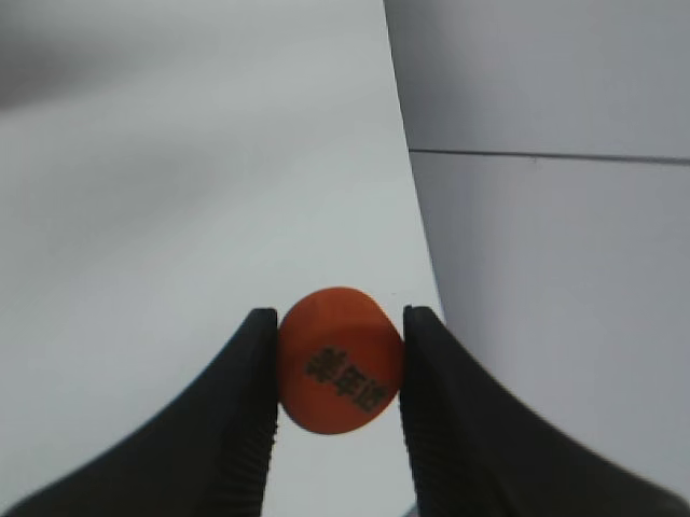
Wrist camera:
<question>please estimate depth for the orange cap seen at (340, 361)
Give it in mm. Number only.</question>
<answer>94</answer>
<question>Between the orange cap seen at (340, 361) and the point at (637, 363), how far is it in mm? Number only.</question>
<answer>512</answer>
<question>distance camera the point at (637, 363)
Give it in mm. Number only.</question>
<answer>512</answer>
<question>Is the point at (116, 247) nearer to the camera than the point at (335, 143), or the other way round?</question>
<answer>point at (116, 247)</answer>
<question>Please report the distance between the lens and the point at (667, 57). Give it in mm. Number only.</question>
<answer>409</answer>
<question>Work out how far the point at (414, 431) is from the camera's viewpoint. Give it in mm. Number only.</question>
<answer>103</answer>
